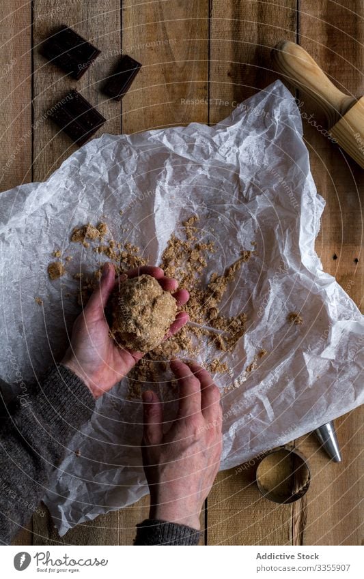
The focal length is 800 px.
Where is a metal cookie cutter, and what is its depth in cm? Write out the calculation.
Location: (283, 475)
Edge pixels: (275, 502), (291, 448)
Apparent size = sqrt((291 - 275)^2 + (502 - 448)^2) = 56 px
Actual size ≈ 7.1 cm
Distance from the camera = focal length * actual size / apparent size = 800 * 7.1 / 56 = 101.4 cm
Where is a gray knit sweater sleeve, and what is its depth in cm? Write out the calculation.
Location: (165, 533)
Edge pixels: (136, 532), (200, 536)
Apparent size = sqrt((200 - 136)^2 + (536 - 532)^2) = 64 px
Actual size ≈ 7.6 cm
Distance from the camera = focal length * actual size / apparent size = 800 * 7.6 / 64 = 95.0 cm
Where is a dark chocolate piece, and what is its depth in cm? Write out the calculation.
Location: (70, 52)
Edge pixels: (47, 39), (91, 63)
Apparent size = sqrt((91 - 47)^2 + (63 - 39)^2) = 50 px
Actual size ≈ 6.4 cm
Distance from the camera = focal length * actual size / apparent size = 800 * 6.4 / 50 = 102.4 cm
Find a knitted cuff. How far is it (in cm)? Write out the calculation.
Location: (58, 403)
Edge pixels: (20, 426), (87, 387)
Apparent size = sqrt((87 - 20)^2 + (426 - 387)^2) = 78 px
Actual size ≈ 9.3 cm
Distance from the camera = focal length * actual size / apparent size = 800 * 9.3 / 78 = 95.4 cm
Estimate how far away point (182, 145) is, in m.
0.995
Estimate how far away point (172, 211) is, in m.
1.016
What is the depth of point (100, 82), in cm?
101.5
